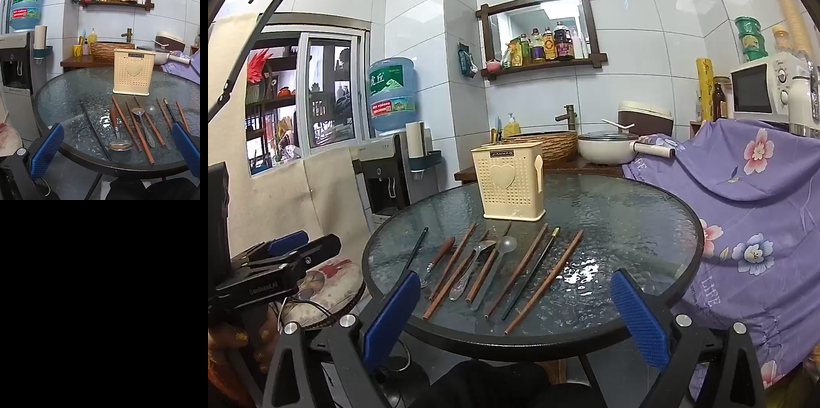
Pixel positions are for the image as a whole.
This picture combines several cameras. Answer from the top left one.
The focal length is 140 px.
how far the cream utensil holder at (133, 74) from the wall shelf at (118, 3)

About 106.1cm apart.

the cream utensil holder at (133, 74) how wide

13.1cm or so.

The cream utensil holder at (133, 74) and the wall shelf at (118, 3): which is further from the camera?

The wall shelf is further away.

